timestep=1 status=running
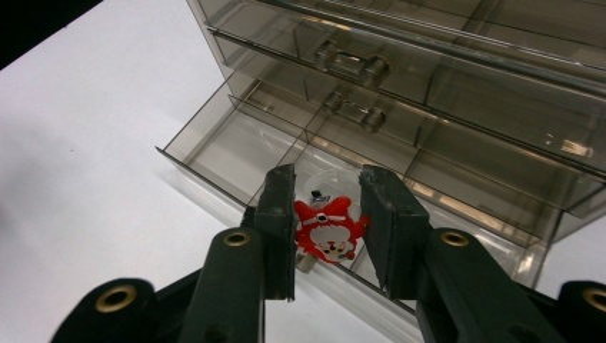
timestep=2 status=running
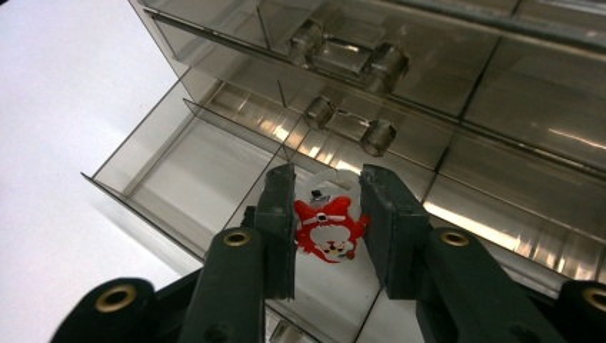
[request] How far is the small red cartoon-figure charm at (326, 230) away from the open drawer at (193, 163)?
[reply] approximately 0.121m
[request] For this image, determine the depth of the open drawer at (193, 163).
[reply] approximately 0.183m
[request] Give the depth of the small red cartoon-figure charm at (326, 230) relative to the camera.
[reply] approximately 0.087m
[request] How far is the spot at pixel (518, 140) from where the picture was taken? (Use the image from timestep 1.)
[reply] approximately 0.123m
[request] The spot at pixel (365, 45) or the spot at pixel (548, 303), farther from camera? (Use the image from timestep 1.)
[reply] the spot at pixel (365, 45)
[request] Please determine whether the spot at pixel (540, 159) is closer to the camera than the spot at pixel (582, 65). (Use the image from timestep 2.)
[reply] no
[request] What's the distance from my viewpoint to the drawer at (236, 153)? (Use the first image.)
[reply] approximately 0.232m
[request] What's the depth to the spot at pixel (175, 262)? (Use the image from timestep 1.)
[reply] approximately 0.198m
